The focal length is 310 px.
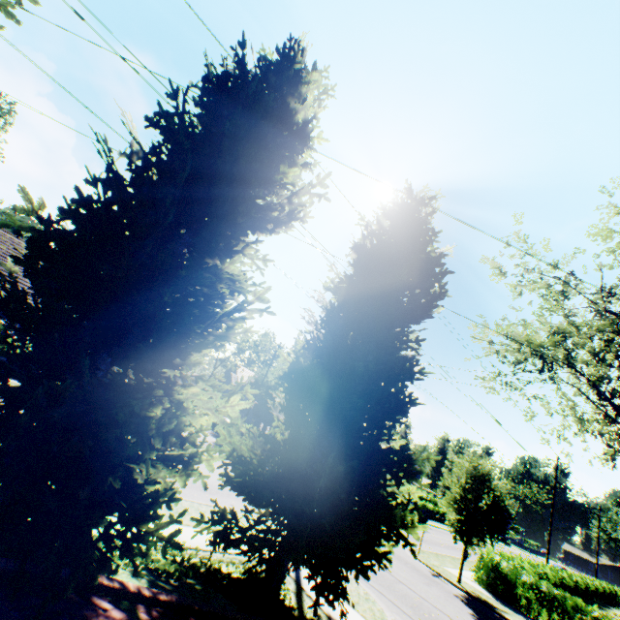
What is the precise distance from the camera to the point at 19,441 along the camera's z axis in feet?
10.9

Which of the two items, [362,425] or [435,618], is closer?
[362,425]

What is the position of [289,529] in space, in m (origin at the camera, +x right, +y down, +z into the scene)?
(-0.48, 5.02, 7.09)

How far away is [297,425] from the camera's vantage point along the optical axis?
800cm

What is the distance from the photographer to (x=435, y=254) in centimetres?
957

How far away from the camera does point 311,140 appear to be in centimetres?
700

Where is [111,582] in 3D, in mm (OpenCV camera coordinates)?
(-2529, 3481, 3957)

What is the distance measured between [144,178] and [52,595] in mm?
5478

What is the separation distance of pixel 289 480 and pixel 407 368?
137 inches

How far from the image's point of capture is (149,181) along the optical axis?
530cm

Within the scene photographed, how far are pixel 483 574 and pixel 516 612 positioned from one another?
2.11m

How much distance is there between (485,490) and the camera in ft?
57.5

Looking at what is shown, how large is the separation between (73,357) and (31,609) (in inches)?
110

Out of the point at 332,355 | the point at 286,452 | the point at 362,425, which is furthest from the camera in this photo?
the point at 332,355

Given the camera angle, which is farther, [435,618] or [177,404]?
[435,618]

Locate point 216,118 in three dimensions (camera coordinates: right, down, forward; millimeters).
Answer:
(-1803, -3691, 5980)

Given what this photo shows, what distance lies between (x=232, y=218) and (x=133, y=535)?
474cm

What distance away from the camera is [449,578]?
15672 mm

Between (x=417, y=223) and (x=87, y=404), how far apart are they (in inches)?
339

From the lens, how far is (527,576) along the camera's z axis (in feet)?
53.0

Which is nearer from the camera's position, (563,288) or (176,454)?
(176,454)

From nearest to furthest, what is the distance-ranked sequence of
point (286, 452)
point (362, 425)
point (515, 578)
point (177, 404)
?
point (177, 404)
point (286, 452)
point (362, 425)
point (515, 578)

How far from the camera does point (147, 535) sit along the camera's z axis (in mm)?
3852
